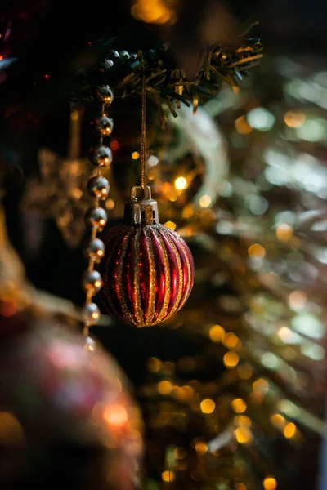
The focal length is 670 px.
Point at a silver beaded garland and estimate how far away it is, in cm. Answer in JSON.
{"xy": [96, 210], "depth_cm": 23.2}
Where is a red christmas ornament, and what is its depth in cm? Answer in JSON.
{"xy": [145, 266], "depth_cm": 24.4}
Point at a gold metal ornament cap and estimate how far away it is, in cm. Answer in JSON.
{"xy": [141, 207], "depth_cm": 25.7}
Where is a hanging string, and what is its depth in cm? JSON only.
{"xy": [143, 138], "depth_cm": 25.6}
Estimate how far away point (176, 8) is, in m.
0.228
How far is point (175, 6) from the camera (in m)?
0.227
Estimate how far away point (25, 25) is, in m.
0.242
